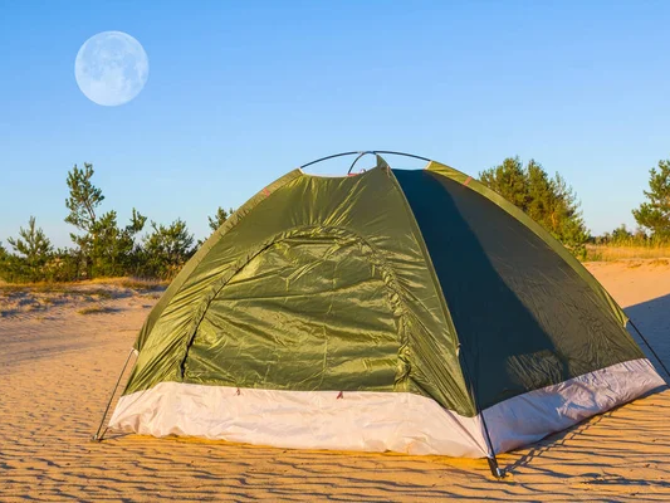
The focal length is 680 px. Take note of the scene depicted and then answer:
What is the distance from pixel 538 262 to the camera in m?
7.28

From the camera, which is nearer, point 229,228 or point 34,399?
point 229,228

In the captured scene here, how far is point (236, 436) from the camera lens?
6.54 metres

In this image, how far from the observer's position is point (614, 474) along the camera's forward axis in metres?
5.10

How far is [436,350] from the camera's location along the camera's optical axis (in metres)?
5.84

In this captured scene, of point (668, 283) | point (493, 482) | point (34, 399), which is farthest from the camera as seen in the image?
point (668, 283)

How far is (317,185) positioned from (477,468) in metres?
3.20

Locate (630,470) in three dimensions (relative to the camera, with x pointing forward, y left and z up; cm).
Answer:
(519, -227, -169)

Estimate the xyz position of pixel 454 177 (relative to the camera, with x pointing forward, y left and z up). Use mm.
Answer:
(7513, -1324, 815)

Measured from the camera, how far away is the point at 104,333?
59.6 ft

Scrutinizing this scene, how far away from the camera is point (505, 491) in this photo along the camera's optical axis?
191 inches

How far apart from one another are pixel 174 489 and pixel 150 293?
68.2 feet

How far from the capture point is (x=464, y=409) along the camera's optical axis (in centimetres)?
556

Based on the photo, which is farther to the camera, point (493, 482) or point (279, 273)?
point (279, 273)

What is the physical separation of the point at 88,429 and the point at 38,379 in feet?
15.5

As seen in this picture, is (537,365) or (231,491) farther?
(537,365)

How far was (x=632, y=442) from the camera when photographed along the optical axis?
6.04 meters

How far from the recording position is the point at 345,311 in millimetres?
6503

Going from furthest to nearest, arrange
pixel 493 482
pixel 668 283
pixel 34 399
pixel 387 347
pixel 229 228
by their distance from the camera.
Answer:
pixel 668 283
pixel 34 399
pixel 229 228
pixel 387 347
pixel 493 482

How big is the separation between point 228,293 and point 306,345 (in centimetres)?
105

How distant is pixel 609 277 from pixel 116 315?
17004 millimetres

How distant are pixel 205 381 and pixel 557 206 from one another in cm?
3350

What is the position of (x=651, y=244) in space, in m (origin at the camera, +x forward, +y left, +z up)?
(30.89, -14.51, 0.32)
